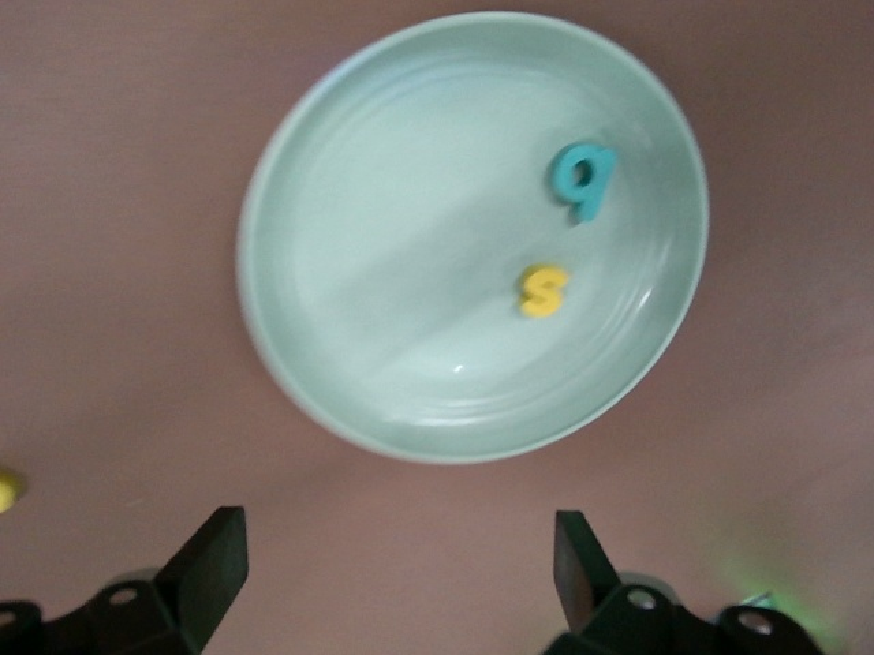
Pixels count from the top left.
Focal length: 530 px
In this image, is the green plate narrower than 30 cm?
Yes

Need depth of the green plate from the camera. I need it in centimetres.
24.0

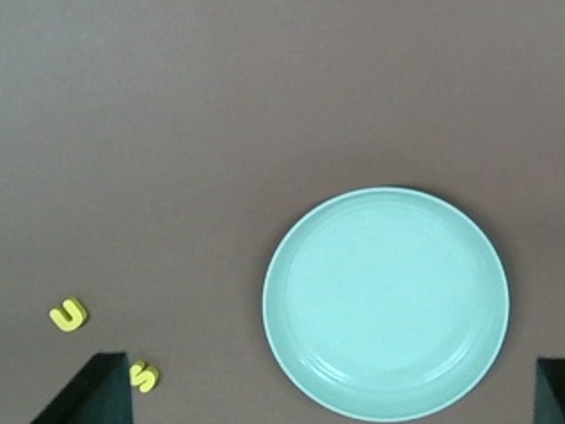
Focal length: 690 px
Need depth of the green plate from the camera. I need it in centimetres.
57.2

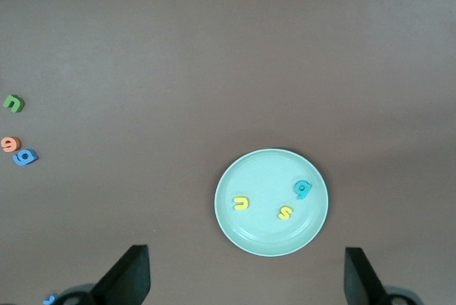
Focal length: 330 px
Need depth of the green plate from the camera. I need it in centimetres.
60.5

